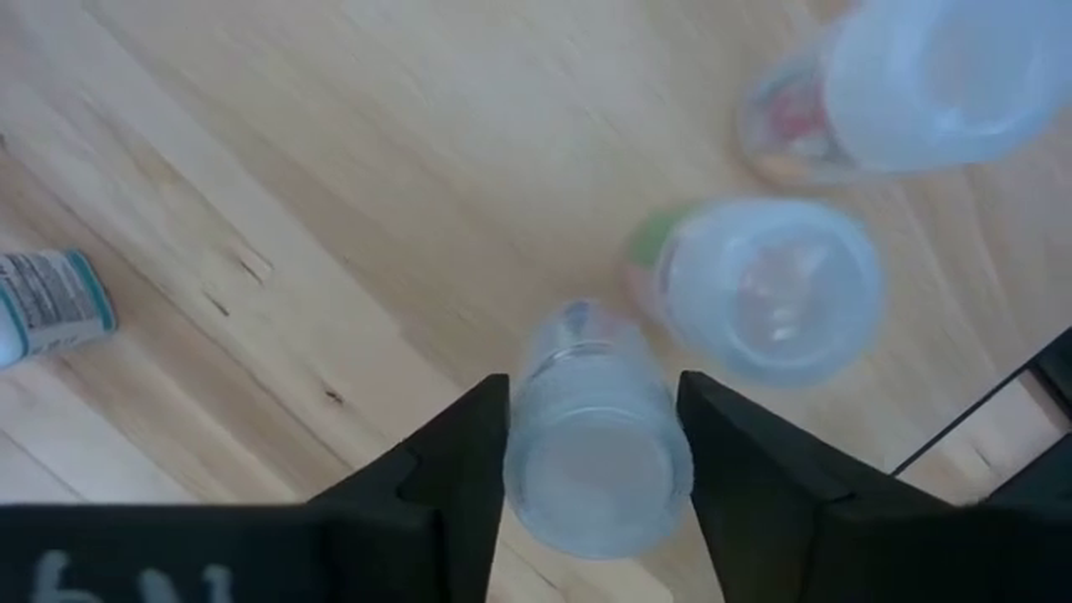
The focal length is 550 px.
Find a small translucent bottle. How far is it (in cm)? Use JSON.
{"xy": [597, 439], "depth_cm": 8.7}
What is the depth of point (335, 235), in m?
0.282
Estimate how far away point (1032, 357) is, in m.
0.307
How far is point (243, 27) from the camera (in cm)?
26.2
